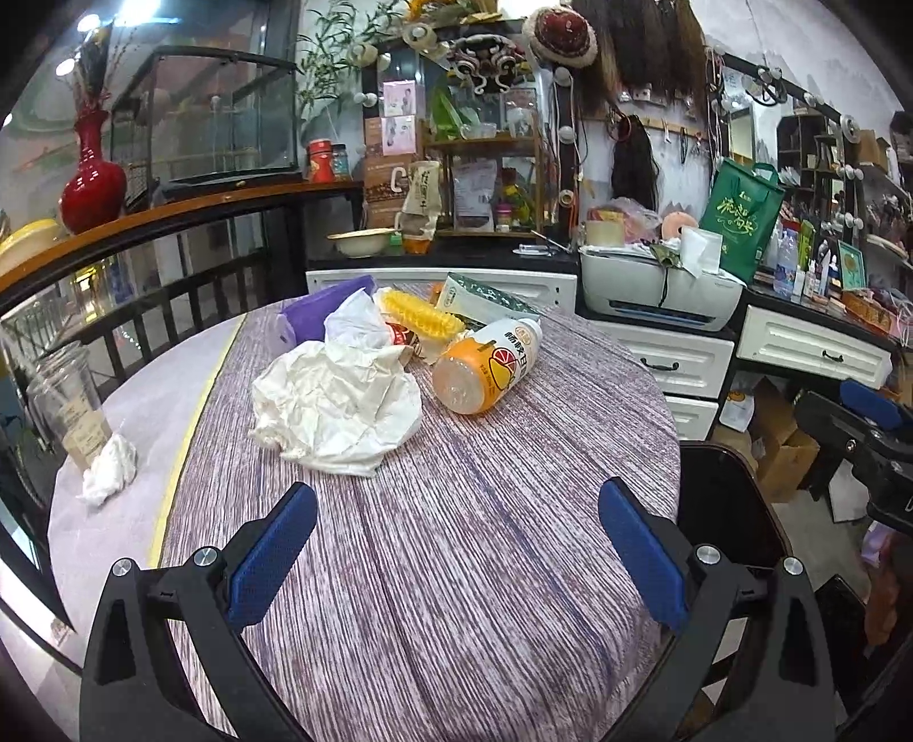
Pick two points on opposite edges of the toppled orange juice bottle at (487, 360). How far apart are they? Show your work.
Physical size ≈ 5.6 cm
Opposite edges: (467, 338), (512, 387)
Size in pixels = √((512 - 467)² + (387 - 338)²) = 67 px
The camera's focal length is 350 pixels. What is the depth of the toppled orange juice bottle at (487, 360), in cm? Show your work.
Depth = focal length × physical size / size in pixels = 350 × 5.6 / 67 = 29.3 cm
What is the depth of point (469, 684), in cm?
11.5
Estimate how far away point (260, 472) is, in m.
0.24
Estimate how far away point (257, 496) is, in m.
0.22
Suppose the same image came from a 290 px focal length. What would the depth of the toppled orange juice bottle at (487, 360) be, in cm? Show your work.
Depth = focal length × physical size / size in pixels = 290 × 5.6 / 67 = 24.2 cm
